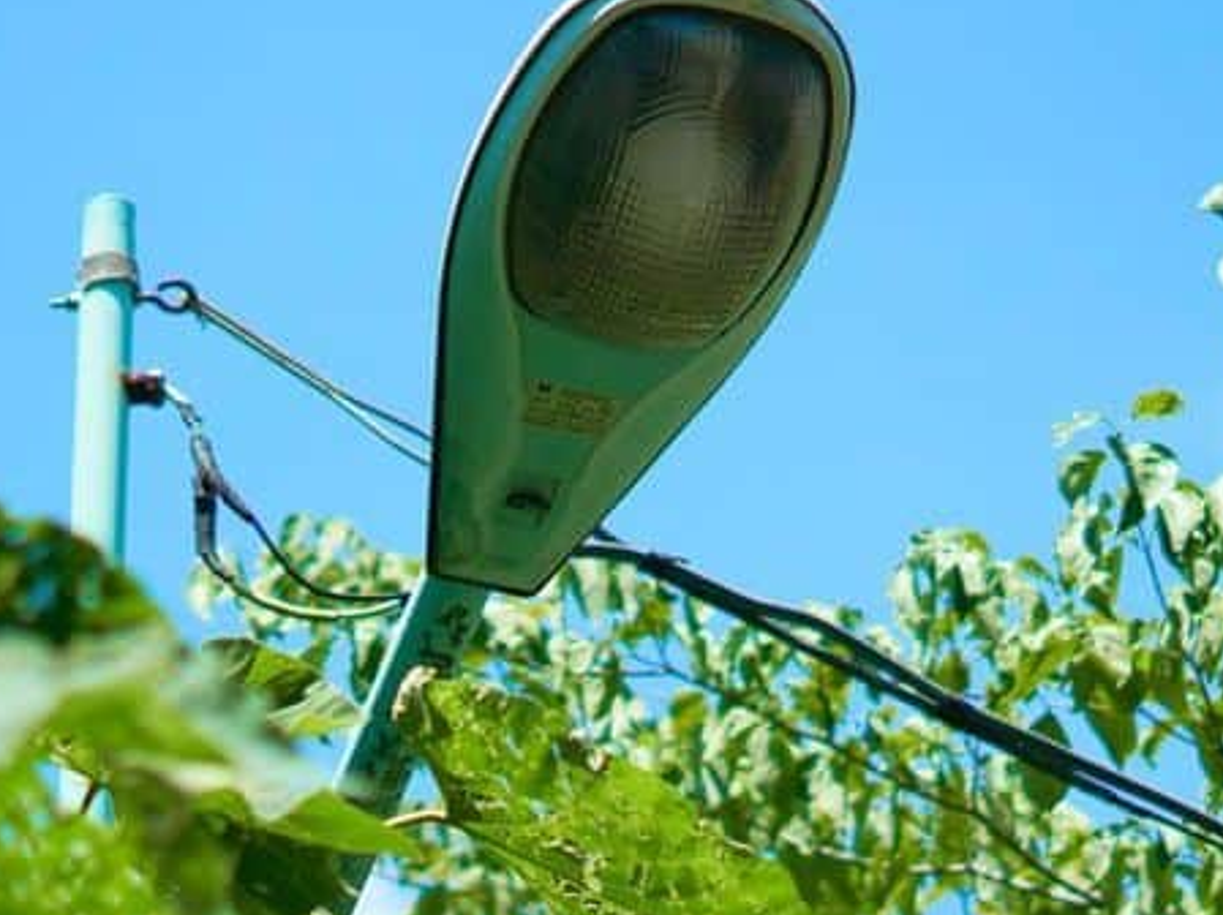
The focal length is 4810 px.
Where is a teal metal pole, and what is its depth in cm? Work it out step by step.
Location: (102, 371)
Edge pixels: (104, 551), (107, 194)
Size in pixels = √((107 - 104)² + (551 - 194)²) = 357 px
True size ≈ 34.2 cm
Distance = focal length × true size / size in pixels = 4810 × 34.2 / 357 = 460.8 cm
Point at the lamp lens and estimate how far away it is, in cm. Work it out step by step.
Location: (668, 175)
Edge pixels: (562, 322), (774, 28)
Size in pixels = √((774 - 562)² + (322 - 28)²) = 362 px
True size ≈ 27.5 cm
Distance = focal length × true size / size in pixels = 4810 × 27.5 / 362 = 365.4 cm
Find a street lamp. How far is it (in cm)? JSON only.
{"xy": [614, 268], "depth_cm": 365.6}
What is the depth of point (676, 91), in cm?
363.9
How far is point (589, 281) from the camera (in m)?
3.661
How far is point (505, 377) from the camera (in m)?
3.696
